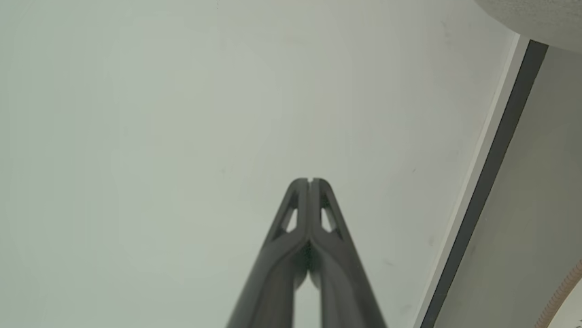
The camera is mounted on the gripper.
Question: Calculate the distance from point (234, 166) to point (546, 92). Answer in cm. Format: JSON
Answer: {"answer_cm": 63.7}

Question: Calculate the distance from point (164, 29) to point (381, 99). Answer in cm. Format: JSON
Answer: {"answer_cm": 41.3}

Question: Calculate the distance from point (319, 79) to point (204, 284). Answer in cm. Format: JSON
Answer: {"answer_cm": 60.5}

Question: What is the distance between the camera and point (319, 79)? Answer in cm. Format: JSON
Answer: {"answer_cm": 62.3}

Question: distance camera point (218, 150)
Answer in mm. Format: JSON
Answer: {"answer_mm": 694}

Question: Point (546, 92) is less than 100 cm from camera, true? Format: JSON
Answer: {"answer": true}

